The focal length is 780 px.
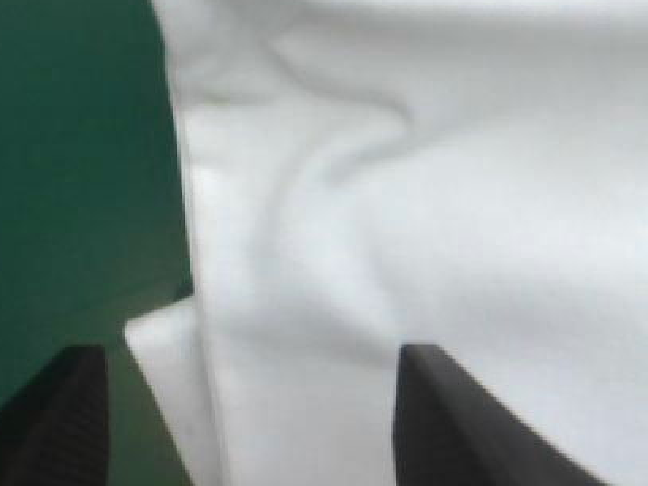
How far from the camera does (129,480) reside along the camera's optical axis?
18.8 centimetres

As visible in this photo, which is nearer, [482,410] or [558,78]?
[482,410]

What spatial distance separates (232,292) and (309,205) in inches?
1.02

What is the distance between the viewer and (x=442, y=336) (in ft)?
0.54

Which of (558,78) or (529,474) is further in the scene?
(558,78)

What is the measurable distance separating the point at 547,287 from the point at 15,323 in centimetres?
12.2

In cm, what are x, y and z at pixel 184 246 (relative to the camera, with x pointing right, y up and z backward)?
(-3.1, -0.1, -17.4)

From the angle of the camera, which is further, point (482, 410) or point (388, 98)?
point (388, 98)

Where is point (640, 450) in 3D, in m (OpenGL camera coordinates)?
(0.060, -0.039, -0.161)

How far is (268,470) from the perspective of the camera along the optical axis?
17.7cm

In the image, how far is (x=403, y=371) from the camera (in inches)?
4.50

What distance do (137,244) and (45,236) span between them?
0.02 m

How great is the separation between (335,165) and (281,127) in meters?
0.01

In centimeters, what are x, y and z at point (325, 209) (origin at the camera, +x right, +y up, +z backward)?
(0.0, 0.7, -16.6)

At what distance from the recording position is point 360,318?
16.8 centimetres

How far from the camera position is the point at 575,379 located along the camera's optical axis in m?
0.16

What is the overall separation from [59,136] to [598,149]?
0.12 m

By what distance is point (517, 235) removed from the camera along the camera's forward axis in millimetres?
159

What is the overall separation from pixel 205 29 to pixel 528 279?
8.4cm

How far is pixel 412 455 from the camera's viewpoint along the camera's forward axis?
0.11 m

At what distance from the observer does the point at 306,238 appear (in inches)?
6.47
